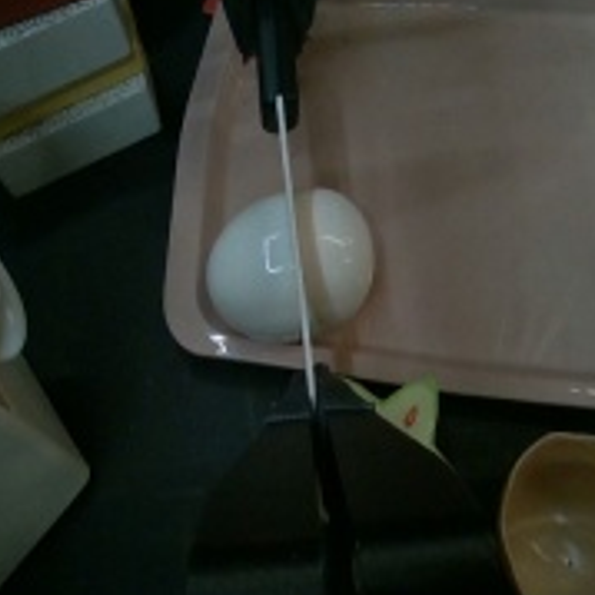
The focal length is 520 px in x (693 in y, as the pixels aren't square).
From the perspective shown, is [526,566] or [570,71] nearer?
[526,566]

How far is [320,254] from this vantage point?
0.18 metres

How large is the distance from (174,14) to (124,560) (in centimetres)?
19.4

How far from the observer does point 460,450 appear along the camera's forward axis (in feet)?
0.64

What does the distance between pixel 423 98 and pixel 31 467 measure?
7.61 inches

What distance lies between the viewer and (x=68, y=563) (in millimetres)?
193

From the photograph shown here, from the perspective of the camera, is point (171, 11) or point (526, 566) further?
point (171, 11)

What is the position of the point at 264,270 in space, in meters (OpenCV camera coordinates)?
(-0.011, -0.007, 0.183)

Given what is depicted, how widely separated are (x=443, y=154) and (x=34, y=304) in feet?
0.60

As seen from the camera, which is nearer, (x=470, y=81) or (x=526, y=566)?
(x=526, y=566)

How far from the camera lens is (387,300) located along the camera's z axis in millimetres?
213

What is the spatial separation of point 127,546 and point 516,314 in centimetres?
16.5

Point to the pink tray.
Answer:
[540,127]

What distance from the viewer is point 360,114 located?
0.783 feet

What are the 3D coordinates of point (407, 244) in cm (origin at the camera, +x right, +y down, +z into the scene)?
(4.6, -1.7, 21.9)

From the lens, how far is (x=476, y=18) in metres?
0.25

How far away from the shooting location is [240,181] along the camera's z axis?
0.768 feet

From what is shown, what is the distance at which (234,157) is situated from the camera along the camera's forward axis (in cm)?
23.7
